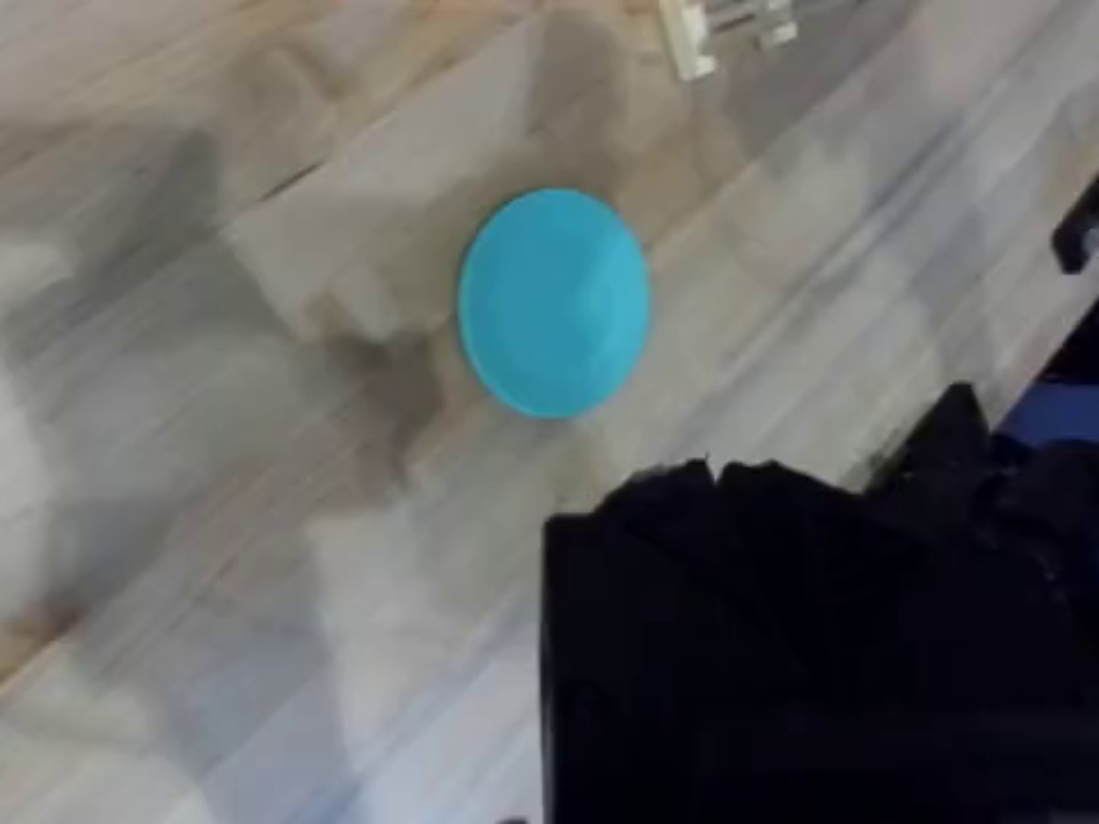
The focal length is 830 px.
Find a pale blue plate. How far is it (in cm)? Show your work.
Position in the image: (555, 275)
Endpoints: (554, 191), (554, 417)
Span in pixels = 417 - 191 = 226 px
Real span ≈ 11.5 cm
Distance = focal length × real span / span in pixels = 830 × 11.5 / 226 = 42.2 cm
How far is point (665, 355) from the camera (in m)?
0.477
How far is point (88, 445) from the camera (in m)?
0.329
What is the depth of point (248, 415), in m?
0.360
